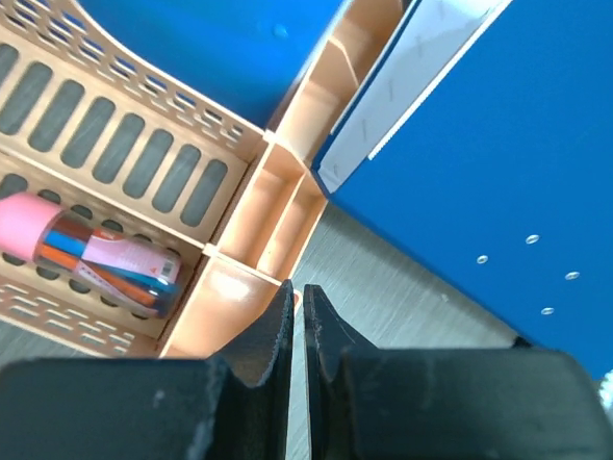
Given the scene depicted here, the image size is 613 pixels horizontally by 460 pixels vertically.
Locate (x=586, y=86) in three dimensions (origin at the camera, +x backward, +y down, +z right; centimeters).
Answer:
(-22.2, -7.9, 15.4)

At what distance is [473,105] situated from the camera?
0.228 meters

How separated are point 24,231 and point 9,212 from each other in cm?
1.5

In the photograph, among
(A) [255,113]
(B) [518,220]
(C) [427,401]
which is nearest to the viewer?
(C) [427,401]

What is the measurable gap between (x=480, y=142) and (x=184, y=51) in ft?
0.627

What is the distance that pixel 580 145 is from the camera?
241 millimetres

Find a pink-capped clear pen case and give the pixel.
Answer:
(92,251)

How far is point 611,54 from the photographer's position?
0.701 feet

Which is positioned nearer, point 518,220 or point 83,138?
point 518,220

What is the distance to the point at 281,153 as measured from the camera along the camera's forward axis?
0.902 feet

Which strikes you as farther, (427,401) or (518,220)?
(518,220)

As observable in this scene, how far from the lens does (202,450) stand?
3.0cm

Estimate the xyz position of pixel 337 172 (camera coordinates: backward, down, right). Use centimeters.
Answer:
(-24.8, -3.5, 1.9)

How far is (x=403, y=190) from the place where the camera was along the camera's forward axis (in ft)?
0.826

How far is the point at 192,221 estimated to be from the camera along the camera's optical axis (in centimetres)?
32.4

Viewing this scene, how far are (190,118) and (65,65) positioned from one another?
103 mm

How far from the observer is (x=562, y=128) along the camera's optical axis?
0.235 meters

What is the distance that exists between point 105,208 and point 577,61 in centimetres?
31.5
